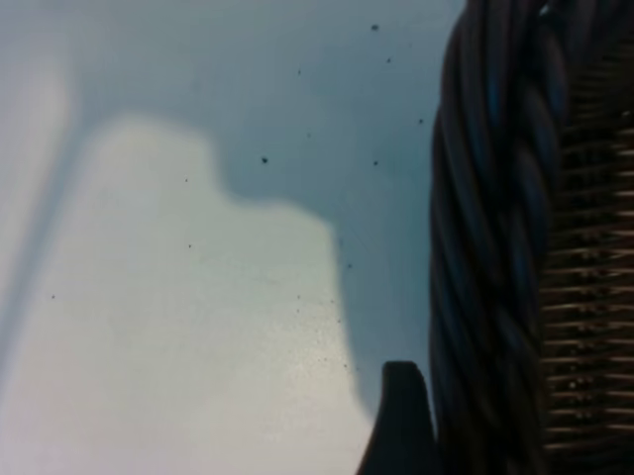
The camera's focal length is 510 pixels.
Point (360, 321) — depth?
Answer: 17.6 centimeters
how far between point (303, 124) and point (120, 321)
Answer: 9.3 centimeters
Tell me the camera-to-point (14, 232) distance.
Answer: 17.0 centimeters
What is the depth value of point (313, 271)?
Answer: 17.4 centimeters
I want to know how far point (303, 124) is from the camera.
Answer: 16.6 centimeters
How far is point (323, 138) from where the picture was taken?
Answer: 16.6 centimeters
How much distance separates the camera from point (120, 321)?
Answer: 17.8 centimeters
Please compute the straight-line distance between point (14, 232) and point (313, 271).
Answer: 9.9 centimeters
